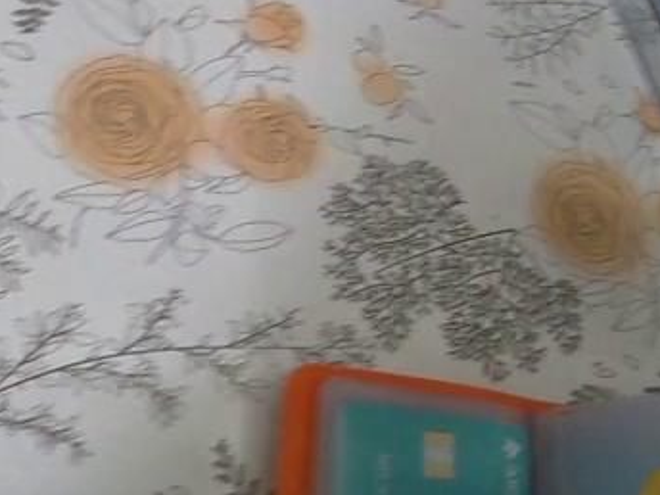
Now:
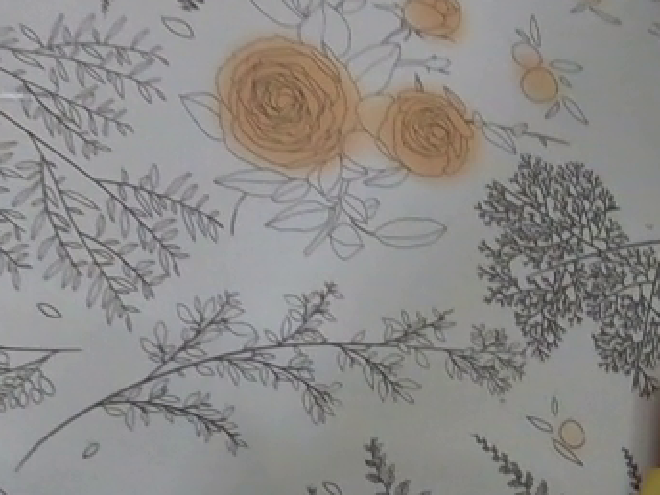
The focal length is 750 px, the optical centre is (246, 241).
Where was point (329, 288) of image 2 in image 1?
[172, 295]
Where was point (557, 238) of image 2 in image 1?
[403, 234]
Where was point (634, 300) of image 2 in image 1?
[482, 289]
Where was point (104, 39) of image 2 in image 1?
out of view
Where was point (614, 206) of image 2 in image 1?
[460, 200]
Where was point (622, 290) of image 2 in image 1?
[470, 280]
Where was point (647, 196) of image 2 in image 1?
[491, 189]
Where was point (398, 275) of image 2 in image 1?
[243, 278]
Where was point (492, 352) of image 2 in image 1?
[340, 347]
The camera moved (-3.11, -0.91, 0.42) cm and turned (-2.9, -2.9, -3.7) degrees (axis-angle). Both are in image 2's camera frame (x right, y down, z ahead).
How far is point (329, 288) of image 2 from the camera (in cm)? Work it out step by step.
Same point in image 1: (172, 295)
Lens distortion: small
Corrected for the turn = (172, 295) rotated by (2.9, 2.9, 3.7) degrees = (208, 253)
Parallax in x = 208 - 329 = -121 px
Pixels from centre = 208 - 246 = -38 px
Depth = (focal length * move right - pixels from centre * move ahead) / parallax = (750 * (-3.11) - (-38) * 0.42) / (-121) = (-2332.5 - (-15.96)) / (-121) = -2316.54 / (-121) = 19.1 cm
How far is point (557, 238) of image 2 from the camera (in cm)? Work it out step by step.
Same point in image 1: (403, 234)
Lens distortion: small
Corrected for the turn = (403, 234) rotated by (2.9, 2.9, 3.7) degrees = (445, 207)
Parallax in x = 445 - 557 = -112 px
Pixels from centre = 445 - 246 = 199 px
Depth = (focal length * move right - pixels from centre * move ahead) / parallax = (750 * (-3.11) - 199 * 0.42) / (-112) = (-2332.5 - 83.58) / (-112) = -2416.08 / (-112) = 21.6 cm
